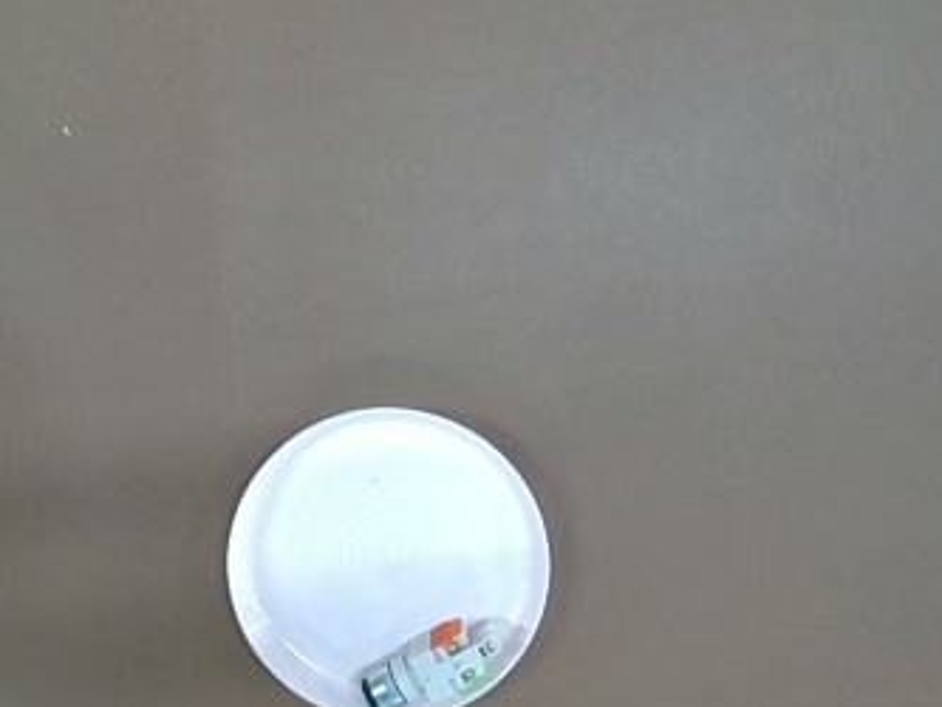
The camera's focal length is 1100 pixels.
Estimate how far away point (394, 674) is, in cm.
62.5
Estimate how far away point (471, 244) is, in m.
0.615
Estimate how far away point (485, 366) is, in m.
0.624
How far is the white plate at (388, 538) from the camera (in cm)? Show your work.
Actual size ≈ 18.5 cm
Opposite edges: (227, 565), (550, 565)
Apparent size = 550 - 227 = 323 px
Depth = focal length · actual size / apparent size = 1100 · 18.5 / 323 = 63.0 cm
